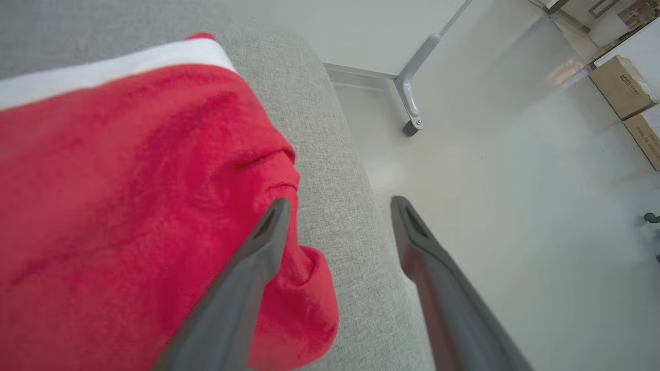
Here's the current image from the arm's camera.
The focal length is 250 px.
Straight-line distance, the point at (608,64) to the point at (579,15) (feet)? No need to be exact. 4 feet
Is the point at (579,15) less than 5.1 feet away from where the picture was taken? No
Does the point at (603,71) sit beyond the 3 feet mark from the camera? Yes
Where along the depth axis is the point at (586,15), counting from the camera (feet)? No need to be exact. 9 feet
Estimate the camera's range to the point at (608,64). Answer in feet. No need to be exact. 7 feet
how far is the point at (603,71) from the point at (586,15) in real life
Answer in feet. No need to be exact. 4 feet
